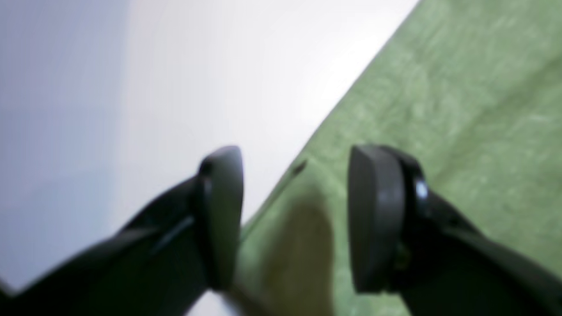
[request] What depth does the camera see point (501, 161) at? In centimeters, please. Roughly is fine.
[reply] 17
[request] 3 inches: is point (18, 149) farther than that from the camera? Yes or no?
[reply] Yes
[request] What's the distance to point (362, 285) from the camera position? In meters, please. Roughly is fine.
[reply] 0.09
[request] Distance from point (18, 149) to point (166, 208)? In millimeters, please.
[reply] 120
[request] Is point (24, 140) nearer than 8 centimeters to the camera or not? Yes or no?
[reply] No
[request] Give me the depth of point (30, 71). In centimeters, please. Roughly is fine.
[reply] 17
